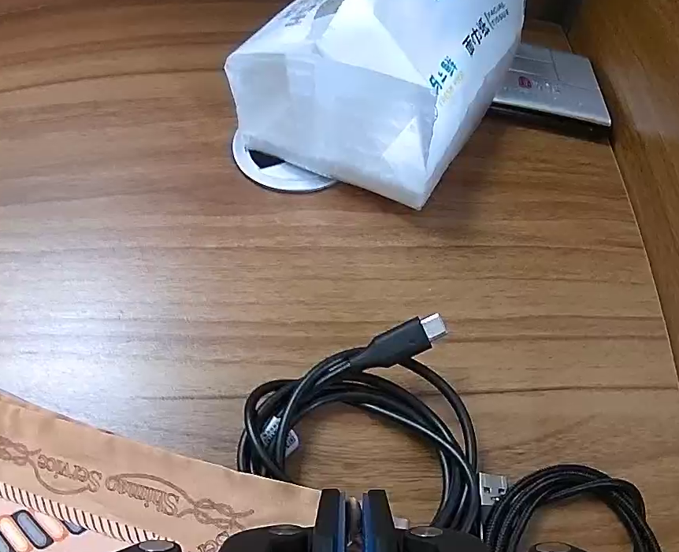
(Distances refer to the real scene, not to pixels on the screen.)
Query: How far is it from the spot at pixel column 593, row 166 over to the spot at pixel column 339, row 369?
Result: Roughly 18.7 cm
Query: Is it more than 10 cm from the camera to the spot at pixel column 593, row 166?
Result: Yes
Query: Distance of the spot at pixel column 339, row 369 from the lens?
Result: Roughly 20.0 cm
